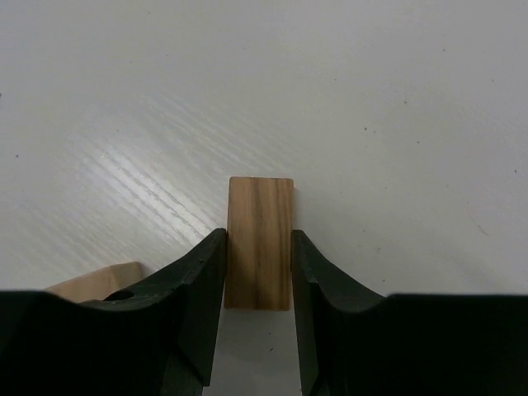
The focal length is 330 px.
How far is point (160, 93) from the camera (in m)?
0.163
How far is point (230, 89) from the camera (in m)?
0.166
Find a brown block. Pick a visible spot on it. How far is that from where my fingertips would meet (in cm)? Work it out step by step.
Where the fingertips would meet: at (258, 237), depth: about 14.9 cm
Brown block: at (261, 202), depth: about 14.7 cm
Forward = object depth - fingertip depth = 14.7 - 14.9 = -0.2 cm
Right of the fingertips: about 0.1 cm
Down from the fingertips: about -1.6 cm
Straight-line distance = sqrt(forward^2 + right^2 + down^2) = sqrt((-0.2)^2 + 0.1^2 + (-1.6)^2) = 1.6 cm
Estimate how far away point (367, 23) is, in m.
0.177
